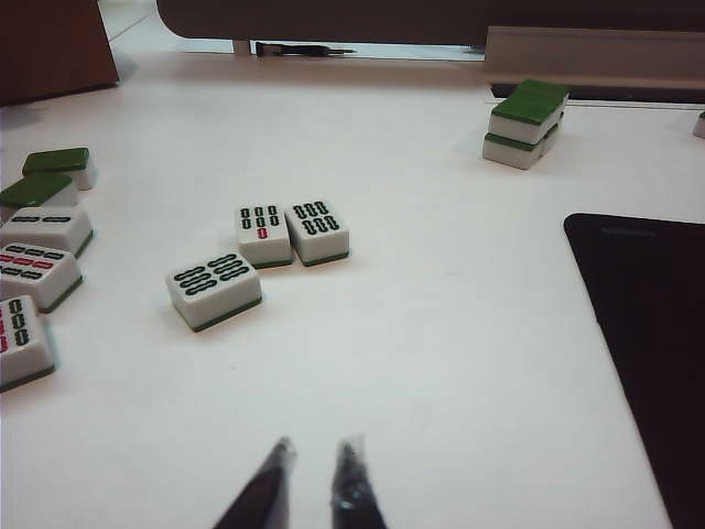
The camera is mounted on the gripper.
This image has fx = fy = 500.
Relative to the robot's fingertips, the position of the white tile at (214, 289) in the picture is higher.
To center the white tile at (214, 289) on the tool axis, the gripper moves 7.5 centimetres to the left and 6.8 centimetres down.
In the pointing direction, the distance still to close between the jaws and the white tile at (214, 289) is 17.3 centimetres.
